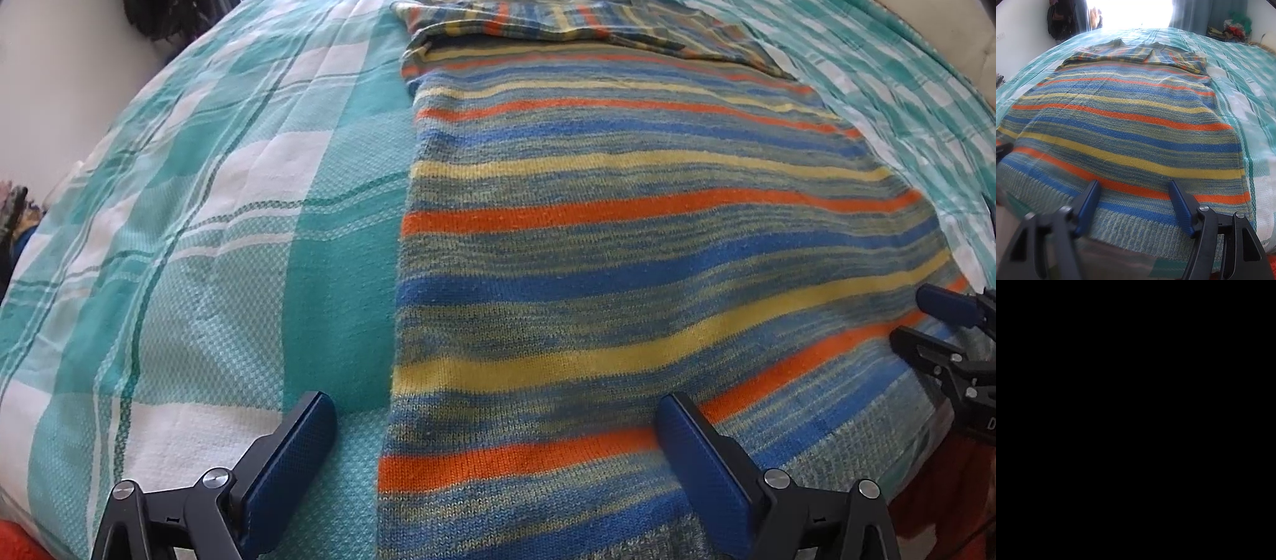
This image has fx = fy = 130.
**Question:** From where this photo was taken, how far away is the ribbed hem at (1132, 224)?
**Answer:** 0.083 m.

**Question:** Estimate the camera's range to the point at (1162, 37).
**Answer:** 0.531 m.

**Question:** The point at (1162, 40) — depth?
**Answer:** 0.489 m.

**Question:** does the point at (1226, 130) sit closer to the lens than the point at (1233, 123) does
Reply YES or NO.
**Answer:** YES.

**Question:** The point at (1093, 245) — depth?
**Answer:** 0.072 m.

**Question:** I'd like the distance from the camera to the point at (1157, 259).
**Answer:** 0.067 m.

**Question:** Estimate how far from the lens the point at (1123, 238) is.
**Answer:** 0.075 m.

